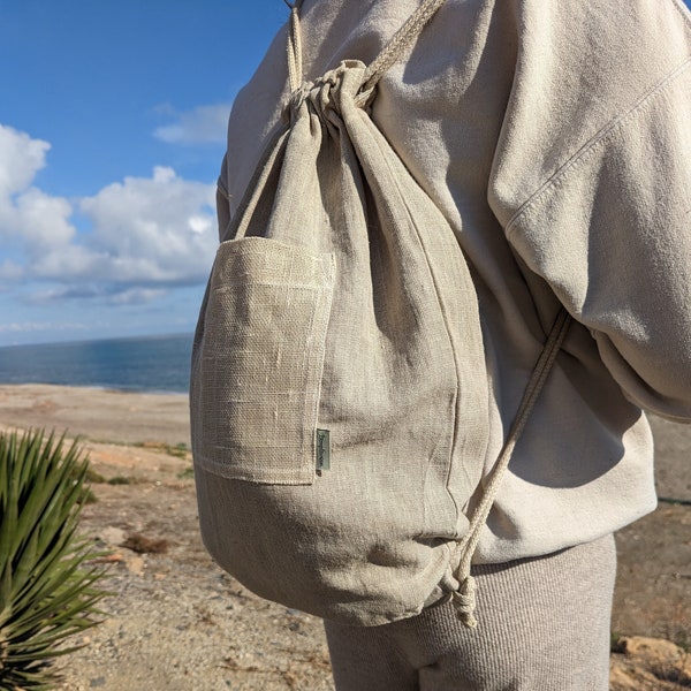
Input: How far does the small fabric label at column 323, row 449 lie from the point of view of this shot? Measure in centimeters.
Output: Depth: 79 cm.
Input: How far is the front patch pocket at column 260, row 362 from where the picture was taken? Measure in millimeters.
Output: It's 800 mm away.
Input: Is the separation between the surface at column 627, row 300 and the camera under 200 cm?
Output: yes
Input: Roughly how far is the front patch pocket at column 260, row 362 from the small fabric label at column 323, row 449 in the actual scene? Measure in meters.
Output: Roughly 0.08 m.
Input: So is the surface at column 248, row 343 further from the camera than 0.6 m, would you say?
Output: yes
